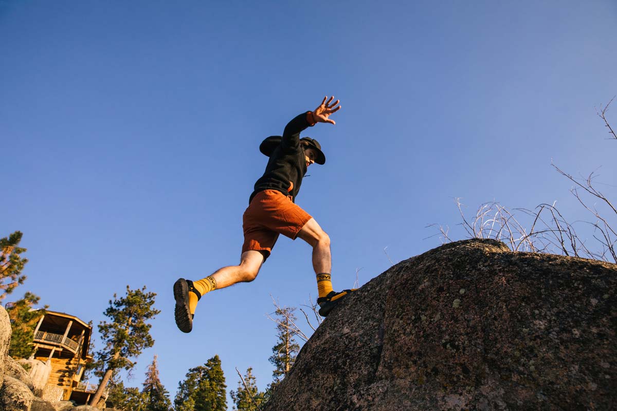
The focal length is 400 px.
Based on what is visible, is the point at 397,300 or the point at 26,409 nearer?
the point at 397,300

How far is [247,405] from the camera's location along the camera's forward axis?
1041 inches

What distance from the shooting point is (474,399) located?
1880mm

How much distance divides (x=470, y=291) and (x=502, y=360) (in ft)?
1.43

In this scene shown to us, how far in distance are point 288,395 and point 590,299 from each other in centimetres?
187

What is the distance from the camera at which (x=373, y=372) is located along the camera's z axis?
2.38m

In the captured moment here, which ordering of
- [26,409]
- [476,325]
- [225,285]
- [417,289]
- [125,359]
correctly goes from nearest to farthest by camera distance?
[476,325], [417,289], [225,285], [26,409], [125,359]

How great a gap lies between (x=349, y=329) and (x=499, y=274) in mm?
1092

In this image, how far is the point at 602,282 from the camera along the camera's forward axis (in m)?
1.95

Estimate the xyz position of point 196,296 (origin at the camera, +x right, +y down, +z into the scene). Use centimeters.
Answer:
(-91, 74, 326)

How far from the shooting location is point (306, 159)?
461cm

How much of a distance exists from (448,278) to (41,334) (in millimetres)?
34823

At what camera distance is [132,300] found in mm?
31703

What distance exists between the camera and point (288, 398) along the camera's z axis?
2672 mm

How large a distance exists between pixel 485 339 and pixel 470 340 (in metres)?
0.07

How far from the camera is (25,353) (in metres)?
17.2

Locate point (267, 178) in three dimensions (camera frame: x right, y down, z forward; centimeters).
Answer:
(-44, -29, 423)

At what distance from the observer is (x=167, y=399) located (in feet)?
125

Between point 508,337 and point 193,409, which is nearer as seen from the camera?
point 508,337

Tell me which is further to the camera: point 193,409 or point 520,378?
point 193,409

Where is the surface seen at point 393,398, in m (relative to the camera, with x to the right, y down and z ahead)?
(0.45, 1.03, 2.13)

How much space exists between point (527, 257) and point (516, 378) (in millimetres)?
747

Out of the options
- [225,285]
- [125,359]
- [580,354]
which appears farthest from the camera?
[125,359]
